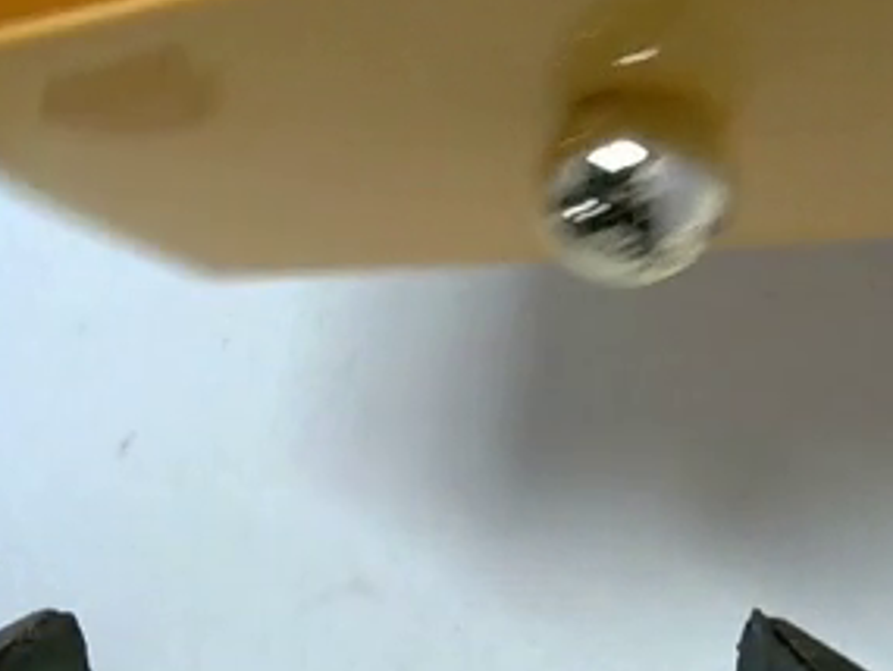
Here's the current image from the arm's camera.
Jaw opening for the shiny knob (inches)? Maybe 0.8 in.
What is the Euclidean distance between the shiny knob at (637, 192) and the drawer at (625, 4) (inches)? About 0.8 in apart.
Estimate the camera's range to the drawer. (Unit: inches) Roughly 4.9 in.
